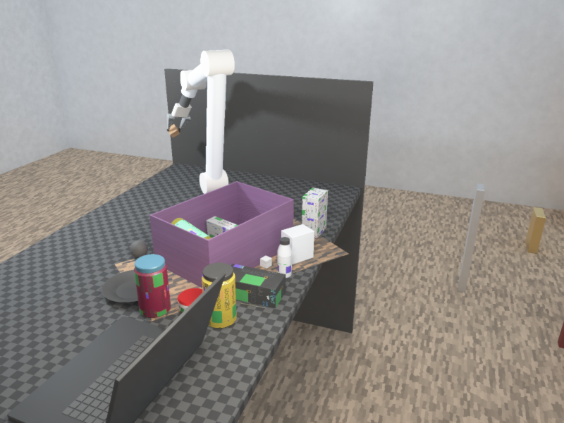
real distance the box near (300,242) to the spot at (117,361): 0.65 m.
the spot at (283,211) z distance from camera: 1.57 m.
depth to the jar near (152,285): 1.24 m.
